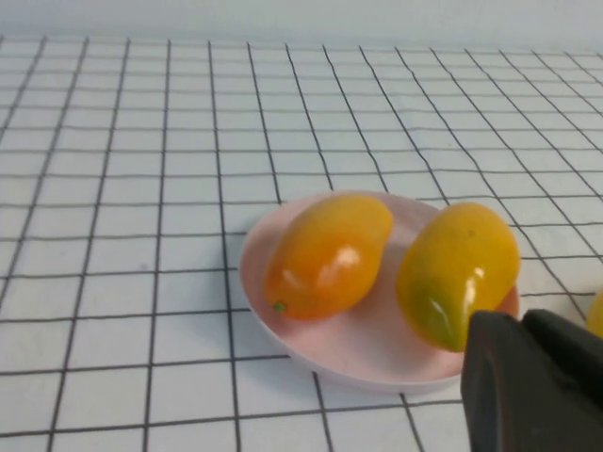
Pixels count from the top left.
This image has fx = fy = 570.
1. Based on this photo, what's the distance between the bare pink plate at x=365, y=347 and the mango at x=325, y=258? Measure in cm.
6.4 cm
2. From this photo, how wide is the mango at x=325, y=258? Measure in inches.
2.6 in
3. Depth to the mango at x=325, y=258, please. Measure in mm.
336 mm
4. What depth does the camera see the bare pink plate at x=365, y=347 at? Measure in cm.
35.3 cm
